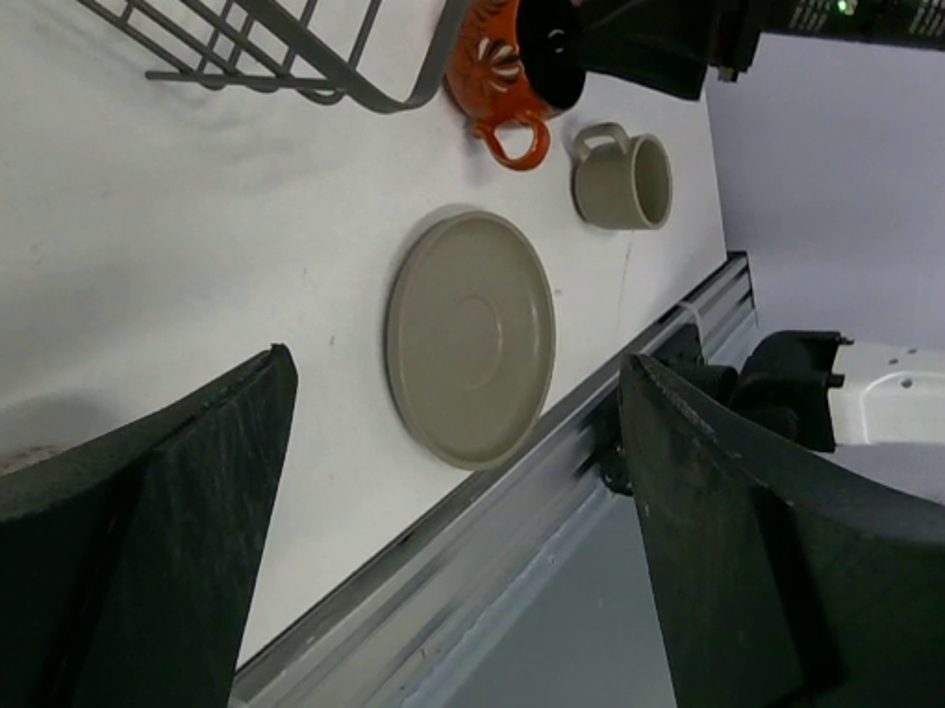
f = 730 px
> Would you be wrong to say the cup is in neither the centre nor the right of the picture?
yes
> Measuring the cup's sideways offset from the gripper along the camera's left-to-right axis, is it positive or negative?
positive
